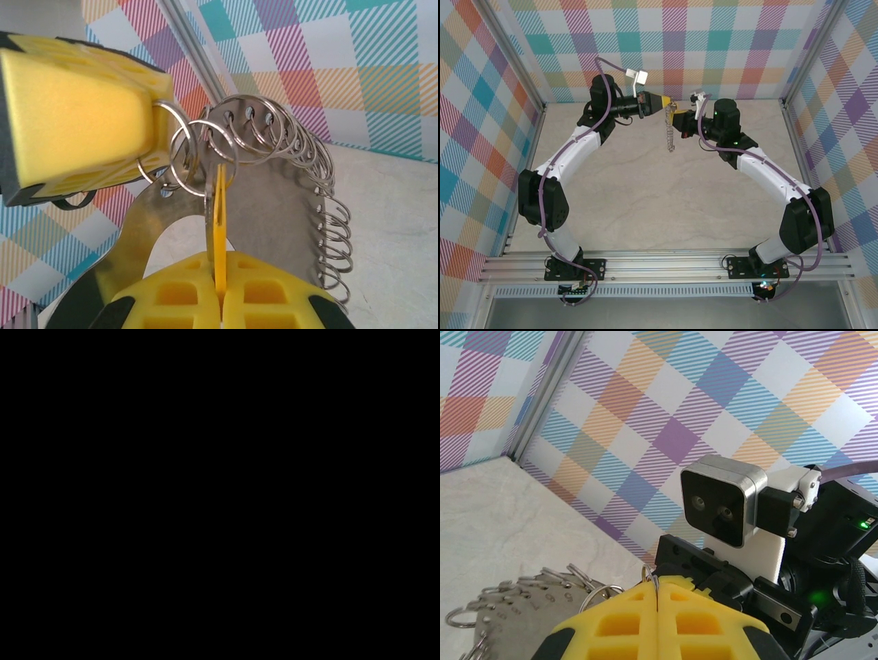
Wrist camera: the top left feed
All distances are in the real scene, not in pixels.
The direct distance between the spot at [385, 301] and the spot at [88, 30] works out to 0.728 m.
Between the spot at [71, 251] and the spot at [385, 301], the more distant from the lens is the spot at [71, 251].
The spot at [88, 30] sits 0.592 m from the camera.
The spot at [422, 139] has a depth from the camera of 0.442 m.
